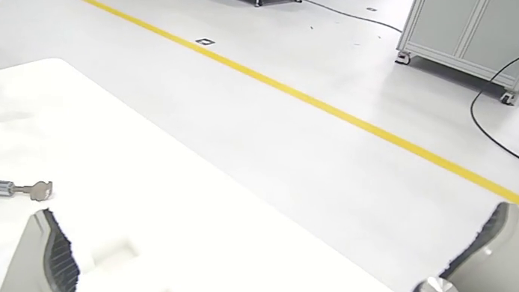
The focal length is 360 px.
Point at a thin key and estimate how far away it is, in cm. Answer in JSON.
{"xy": [38, 191], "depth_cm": 45.5}
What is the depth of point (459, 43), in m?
2.582
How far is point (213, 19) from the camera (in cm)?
306.3
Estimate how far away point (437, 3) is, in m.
2.558
